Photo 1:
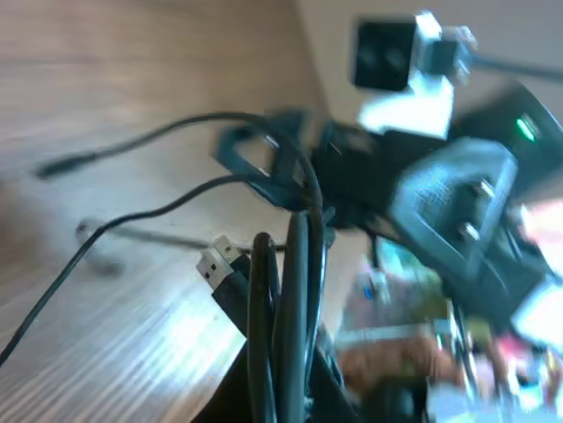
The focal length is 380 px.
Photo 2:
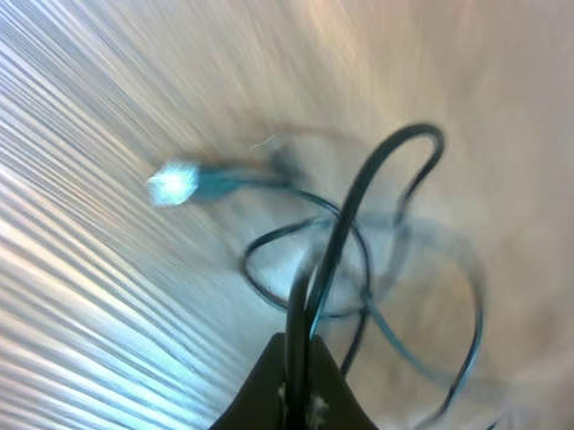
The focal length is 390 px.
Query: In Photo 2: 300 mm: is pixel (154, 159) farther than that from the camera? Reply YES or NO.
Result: NO
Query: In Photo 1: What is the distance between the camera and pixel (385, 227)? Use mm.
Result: 227 mm
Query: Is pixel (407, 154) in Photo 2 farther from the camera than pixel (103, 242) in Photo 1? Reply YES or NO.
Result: NO
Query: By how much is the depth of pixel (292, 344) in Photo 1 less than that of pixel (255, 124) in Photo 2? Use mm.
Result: 95 mm
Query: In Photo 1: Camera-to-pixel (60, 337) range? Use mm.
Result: 241 mm
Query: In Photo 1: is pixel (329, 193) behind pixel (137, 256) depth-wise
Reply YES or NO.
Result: NO
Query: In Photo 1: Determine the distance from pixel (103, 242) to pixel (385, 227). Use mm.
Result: 201 mm
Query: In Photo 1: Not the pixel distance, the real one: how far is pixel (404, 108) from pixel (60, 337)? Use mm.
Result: 255 mm
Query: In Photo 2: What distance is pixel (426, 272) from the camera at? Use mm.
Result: 250 mm
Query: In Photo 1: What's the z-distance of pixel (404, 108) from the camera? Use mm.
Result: 222 mm
